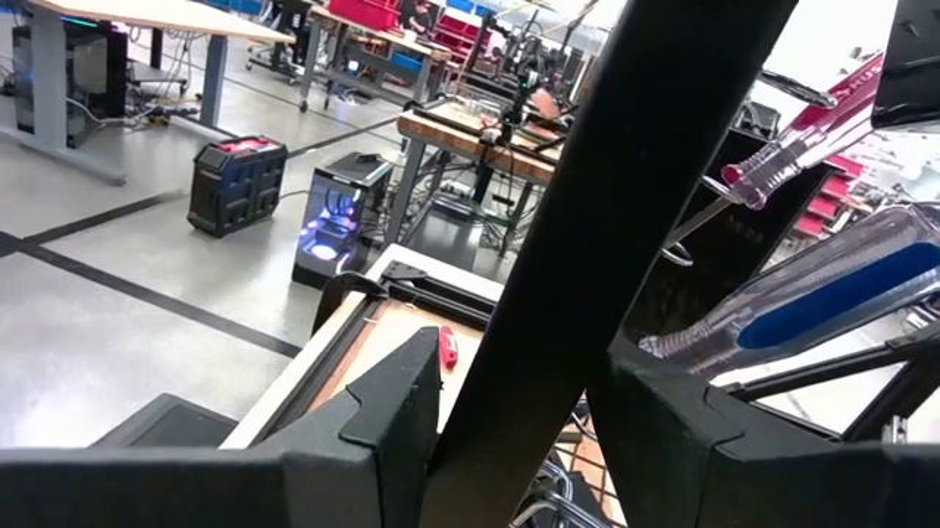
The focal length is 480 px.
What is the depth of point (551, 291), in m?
0.087
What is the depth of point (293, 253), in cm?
216.6
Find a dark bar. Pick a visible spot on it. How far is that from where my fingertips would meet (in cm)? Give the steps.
Where the fingertips would meet: at (517, 351), depth ≈ 11.0 cm
Dark bar: at (686, 50), depth ≈ 7.2 cm
Ahead = object depth - fingertip depth = 7.2 - 11.0 = -3.8 cm
Right of the fingertips ≈ 2.2 cm
Down from the fingertips ≈ -5.2 cm
Straight-line distance = √(ahead² + right² + down²) = √((-3.8)² + 2.2² + (-5.2)²) = 6.8 cm
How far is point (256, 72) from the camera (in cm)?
473.4
